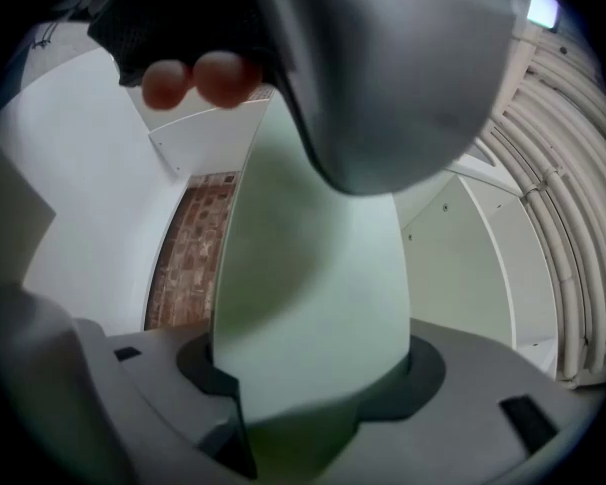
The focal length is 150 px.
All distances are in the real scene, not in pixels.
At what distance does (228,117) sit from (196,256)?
0.463m

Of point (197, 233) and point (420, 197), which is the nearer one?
point (420, 197)

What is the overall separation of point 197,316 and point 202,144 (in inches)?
22.37

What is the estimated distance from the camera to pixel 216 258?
0.465m

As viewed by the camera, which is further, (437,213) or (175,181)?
(175,181)

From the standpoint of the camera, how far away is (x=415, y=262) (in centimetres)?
31.8

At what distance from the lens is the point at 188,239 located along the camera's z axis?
498mm

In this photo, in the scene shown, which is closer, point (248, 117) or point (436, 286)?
point (436, 286)

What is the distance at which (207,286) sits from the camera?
426 millimetres

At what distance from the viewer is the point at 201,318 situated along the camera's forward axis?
1.266ft

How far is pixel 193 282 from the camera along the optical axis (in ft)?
1.417

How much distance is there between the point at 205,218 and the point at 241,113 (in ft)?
1.304

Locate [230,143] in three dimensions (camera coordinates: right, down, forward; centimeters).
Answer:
(-24.3, -33.0, 42.3)

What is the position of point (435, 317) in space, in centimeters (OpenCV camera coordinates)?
(27.3, 15.7, 23.7)

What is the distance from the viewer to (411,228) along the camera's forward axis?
334 mm

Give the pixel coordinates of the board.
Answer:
(310, 273)

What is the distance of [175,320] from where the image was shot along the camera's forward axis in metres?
0.378

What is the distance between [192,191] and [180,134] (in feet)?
0.952
